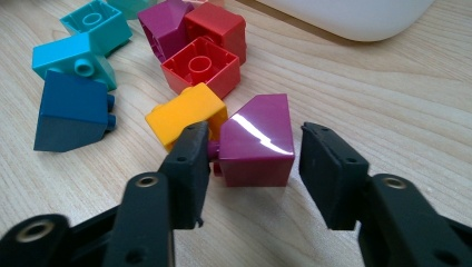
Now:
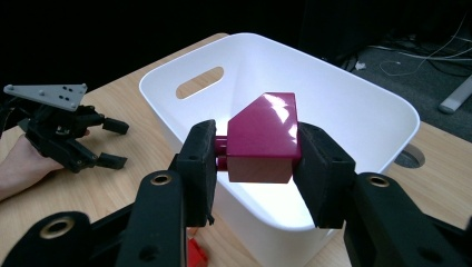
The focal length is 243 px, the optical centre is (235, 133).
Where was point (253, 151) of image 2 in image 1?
moved
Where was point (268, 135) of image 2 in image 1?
moved
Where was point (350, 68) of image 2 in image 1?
out of view
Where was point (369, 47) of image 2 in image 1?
out of view
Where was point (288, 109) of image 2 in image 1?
moved
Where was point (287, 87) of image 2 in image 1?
out of view
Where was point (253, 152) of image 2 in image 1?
moved
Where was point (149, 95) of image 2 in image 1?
out of view
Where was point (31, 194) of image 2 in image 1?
out of view
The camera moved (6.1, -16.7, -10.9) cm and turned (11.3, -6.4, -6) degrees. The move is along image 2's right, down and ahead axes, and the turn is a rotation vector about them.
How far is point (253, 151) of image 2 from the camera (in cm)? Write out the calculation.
Match in image 1: it moved, so can't triangulate
Depth ≈ 9.6 cm
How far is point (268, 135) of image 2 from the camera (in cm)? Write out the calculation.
Match in image 1: it moved, so can't triangulate
Depth ≈ 9.9 cm
